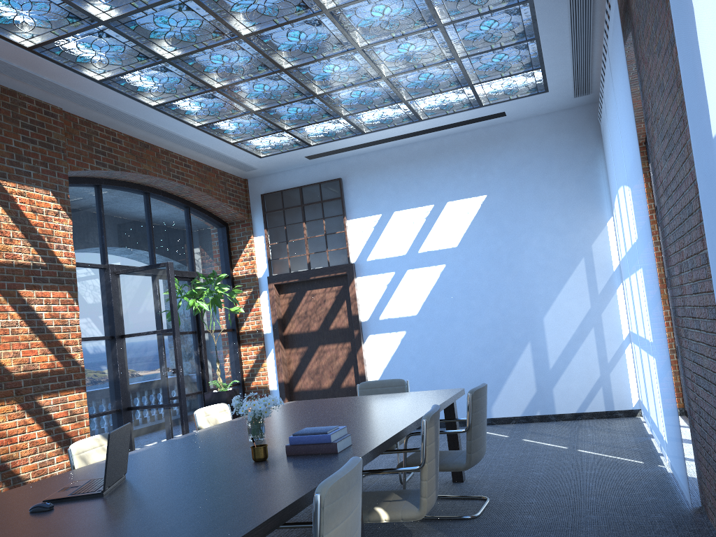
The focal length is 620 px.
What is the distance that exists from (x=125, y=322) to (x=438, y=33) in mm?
4635

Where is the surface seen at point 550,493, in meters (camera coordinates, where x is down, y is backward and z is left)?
(1.57, -4.85, -1.51)

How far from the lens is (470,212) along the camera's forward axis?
846 centimetres

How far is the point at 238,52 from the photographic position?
5503 mm

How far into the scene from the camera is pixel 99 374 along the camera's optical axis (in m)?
6.88

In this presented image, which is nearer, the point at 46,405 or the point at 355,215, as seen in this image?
the point at 46,405

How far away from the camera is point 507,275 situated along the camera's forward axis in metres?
8.27

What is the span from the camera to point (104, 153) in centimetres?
677

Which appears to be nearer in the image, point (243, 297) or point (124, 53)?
point (124, 53)

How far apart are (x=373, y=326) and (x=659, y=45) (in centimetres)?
600

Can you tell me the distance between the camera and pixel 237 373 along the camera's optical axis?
9.49 metres

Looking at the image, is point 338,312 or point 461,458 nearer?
point 461,458

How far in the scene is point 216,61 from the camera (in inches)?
222

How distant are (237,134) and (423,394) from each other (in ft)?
13.5

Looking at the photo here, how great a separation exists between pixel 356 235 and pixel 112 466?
643cm

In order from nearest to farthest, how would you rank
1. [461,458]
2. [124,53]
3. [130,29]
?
1. [461,458]
2. [130,29]
3. [124,53]

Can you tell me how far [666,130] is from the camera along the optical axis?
3.48 m

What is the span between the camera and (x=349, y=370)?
907 cm

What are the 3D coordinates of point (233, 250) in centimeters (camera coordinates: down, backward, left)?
(-66, -966, 195)

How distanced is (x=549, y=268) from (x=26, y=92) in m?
6.25

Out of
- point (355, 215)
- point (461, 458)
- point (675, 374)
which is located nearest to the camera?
point (461, 458)

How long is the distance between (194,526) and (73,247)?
473 centimetres

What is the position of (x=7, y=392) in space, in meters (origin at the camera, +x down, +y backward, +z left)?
(0.84, -5.24, 2.96)
